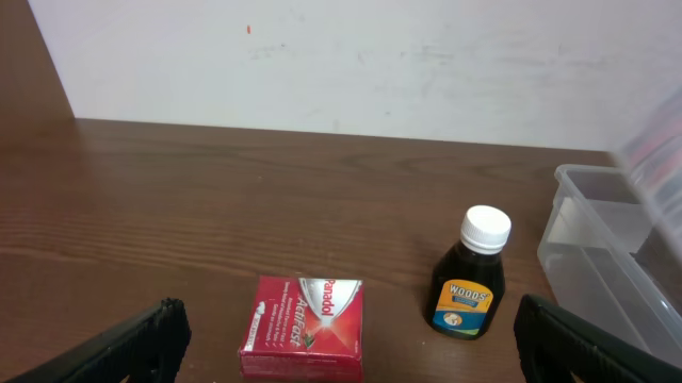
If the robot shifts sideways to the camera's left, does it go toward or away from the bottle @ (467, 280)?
away from
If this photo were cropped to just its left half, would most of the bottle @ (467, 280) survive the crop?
no
